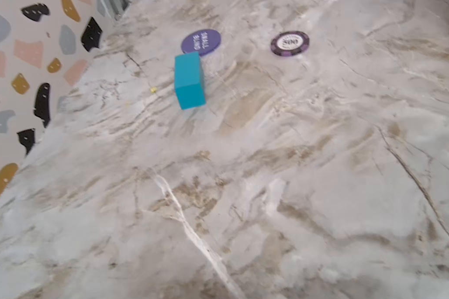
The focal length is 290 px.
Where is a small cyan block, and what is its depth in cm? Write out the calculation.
Pixel: (186, 63)
Opposite edges: (184, 53), (191, 107)
Apparent size = sqrt((191 - 184)**2 + (107 - 53)**2) = 54 px
Actual size ~ 5.5 cm
Depth = focal length * actual size / apparent size = 290 * 5.5 / 54 = 29.5 cm
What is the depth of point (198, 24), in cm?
37.8
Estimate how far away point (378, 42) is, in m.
0.28
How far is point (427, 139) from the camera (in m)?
0.21
